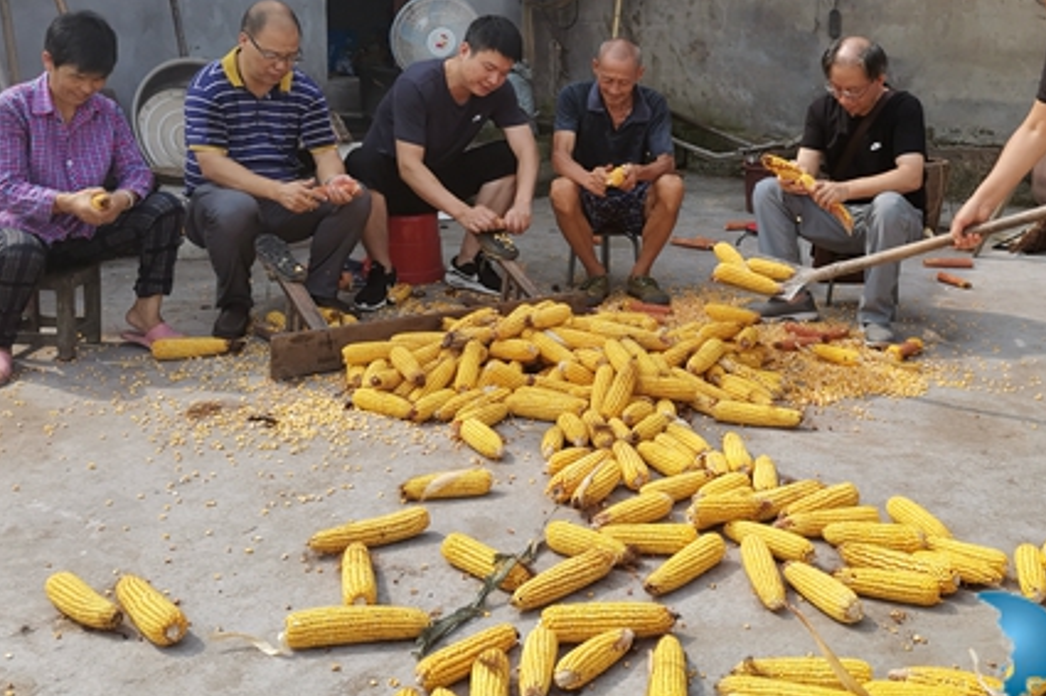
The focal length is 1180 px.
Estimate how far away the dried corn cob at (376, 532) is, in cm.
226.1
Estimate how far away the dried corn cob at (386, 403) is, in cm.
293.6
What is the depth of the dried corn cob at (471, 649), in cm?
182.3
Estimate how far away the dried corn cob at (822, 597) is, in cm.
204.5
